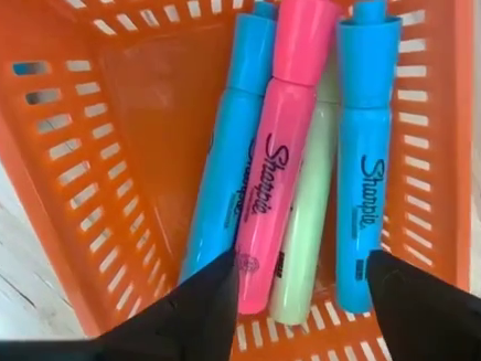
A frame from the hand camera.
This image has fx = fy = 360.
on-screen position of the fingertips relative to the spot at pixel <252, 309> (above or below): above
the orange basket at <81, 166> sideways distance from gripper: left 6.5 cm
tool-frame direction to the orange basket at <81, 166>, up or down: up
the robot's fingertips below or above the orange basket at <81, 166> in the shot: below
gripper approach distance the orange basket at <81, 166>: 0.5 cm
